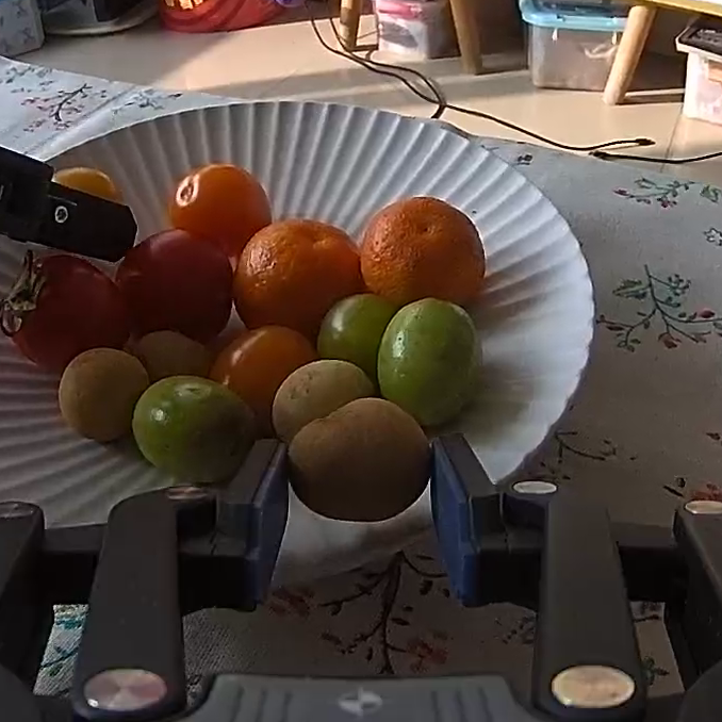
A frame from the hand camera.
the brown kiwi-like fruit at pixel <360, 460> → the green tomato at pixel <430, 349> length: 6.3cm
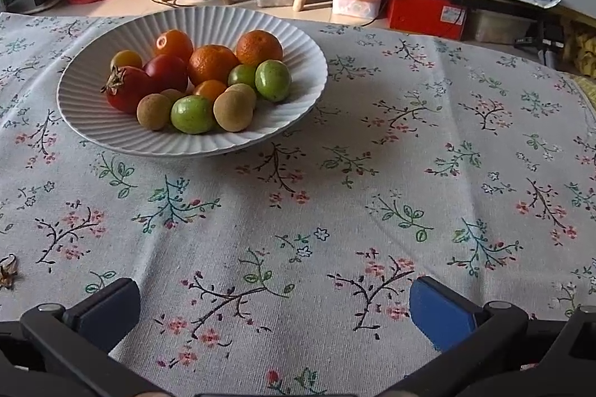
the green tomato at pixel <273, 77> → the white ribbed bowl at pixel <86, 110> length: 13.6cm
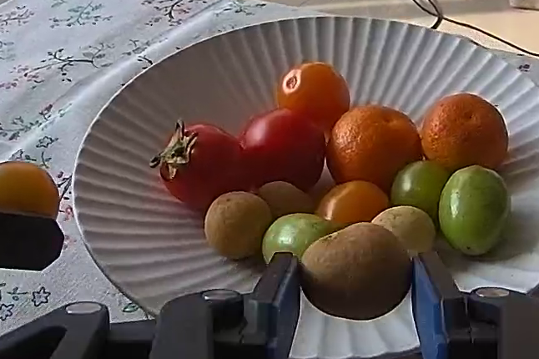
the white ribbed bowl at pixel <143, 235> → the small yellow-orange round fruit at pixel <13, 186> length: 6.1cm
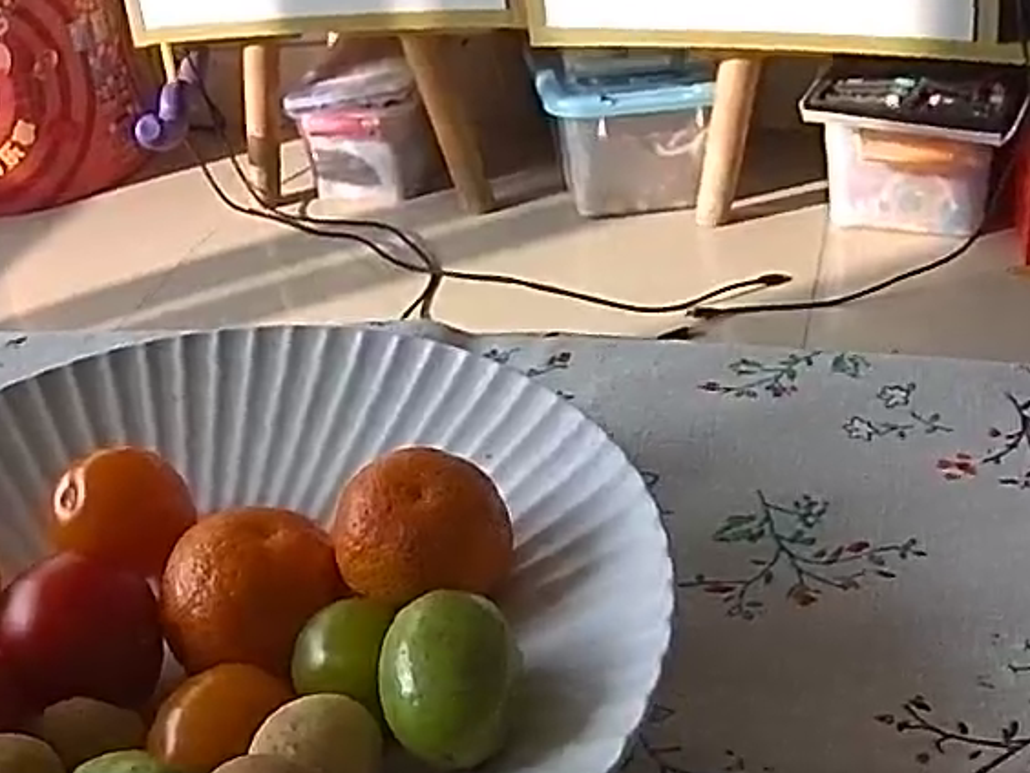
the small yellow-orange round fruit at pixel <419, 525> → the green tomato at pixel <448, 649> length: 3.7cm
